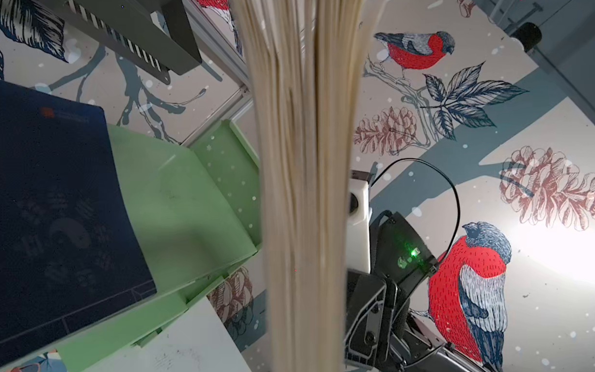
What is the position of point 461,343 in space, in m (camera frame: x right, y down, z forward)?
(0.378, 0.340, 0.746)

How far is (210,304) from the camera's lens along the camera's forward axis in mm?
826

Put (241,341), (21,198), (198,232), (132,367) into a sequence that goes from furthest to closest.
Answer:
(241,341) → (132,367) → (198,232) → (21,198)

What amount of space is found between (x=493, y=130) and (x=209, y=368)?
79.3 centimetres

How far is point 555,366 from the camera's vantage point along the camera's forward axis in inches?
27.93

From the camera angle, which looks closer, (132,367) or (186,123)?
(132,367)

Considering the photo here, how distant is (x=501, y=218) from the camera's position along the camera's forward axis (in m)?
0.733

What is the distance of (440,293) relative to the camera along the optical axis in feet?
2.484

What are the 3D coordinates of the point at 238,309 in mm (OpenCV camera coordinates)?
(-159, 314, 882)

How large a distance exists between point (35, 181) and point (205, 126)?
793 millimetres

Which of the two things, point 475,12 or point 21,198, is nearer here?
point 21,198

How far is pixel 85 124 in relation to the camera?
0.212 m

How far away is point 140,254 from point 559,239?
836mm

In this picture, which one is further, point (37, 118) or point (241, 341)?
point (241, 341)

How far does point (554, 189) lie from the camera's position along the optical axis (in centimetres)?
71.0

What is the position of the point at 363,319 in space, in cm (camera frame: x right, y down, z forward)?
(5.0, 9.4, 24.4)

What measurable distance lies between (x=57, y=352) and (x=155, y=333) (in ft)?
0.887

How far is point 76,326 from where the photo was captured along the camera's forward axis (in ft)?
0.505

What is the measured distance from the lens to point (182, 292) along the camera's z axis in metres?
0.549

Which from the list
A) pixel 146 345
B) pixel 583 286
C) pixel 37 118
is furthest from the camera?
pixel 583 286

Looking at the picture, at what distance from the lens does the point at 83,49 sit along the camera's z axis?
1.783 feet

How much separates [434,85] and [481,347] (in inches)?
22.85

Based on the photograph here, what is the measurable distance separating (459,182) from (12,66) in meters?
0.857
